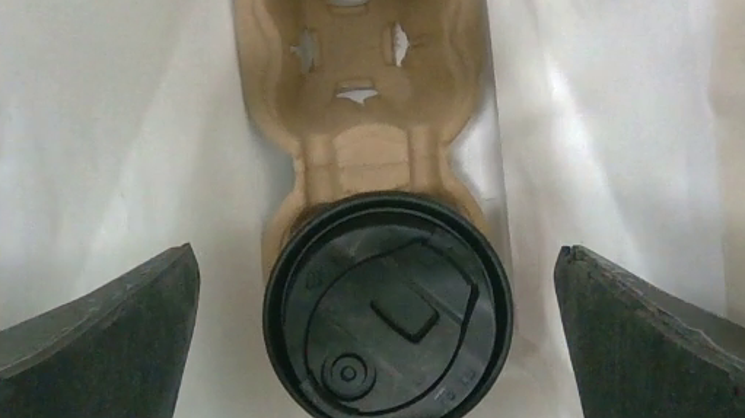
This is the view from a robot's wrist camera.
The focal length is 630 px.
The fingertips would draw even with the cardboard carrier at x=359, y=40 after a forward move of 95 millimetres.
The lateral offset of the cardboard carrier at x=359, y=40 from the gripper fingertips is 7 millimetres to the left.
